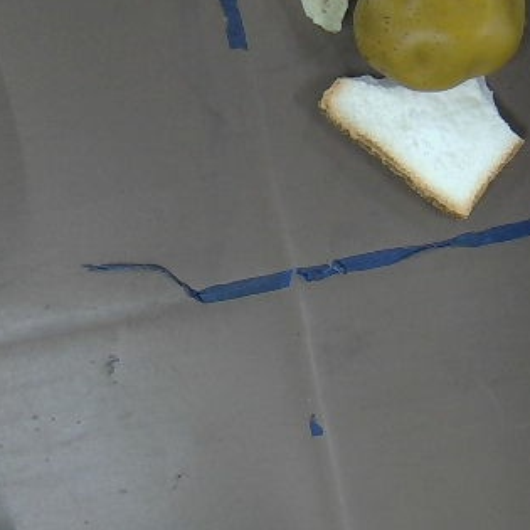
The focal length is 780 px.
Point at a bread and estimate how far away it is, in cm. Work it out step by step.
Pixel: (445, 140)
Edges: (381, 79), (497, 174)
Apparent size = sqrt((497 - 381)**2 + (174 - 79)**2) = 150 px
Actual size ~ 8.6 cm
Depth = focal length * actual size / apparent size = 780 * 8.6 / 150 = 44.7 cm
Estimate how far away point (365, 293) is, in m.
0.481
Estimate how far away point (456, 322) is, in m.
0.487
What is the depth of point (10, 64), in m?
0.447
